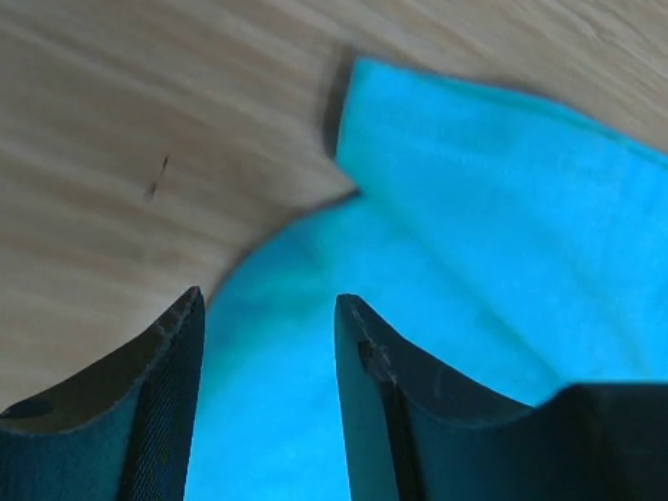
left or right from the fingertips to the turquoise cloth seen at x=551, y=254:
right
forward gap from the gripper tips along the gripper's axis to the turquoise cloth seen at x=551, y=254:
2.9 centimetres
